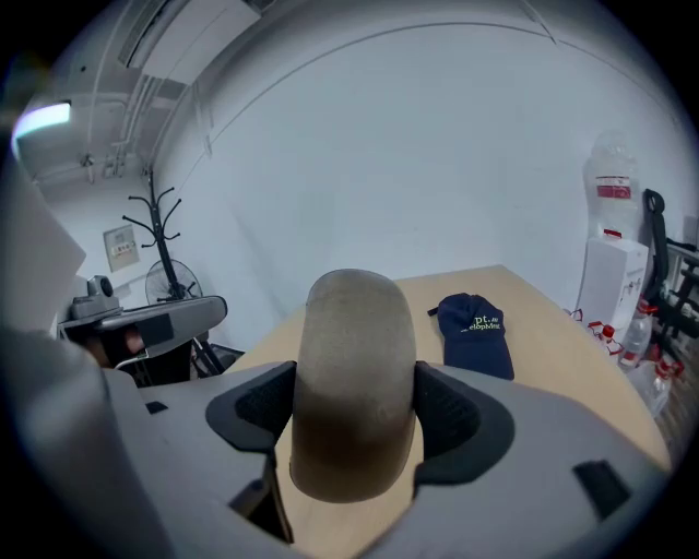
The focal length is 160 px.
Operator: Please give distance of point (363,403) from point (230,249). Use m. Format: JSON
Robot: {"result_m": 1.691}
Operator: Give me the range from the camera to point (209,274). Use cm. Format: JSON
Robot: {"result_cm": 158.3}
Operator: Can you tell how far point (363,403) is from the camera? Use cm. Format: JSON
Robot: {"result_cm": 7.9}
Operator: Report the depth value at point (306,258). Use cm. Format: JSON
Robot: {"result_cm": 106.3}
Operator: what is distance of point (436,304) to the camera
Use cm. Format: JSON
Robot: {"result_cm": 54.3}
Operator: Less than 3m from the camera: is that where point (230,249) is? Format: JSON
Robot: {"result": true}
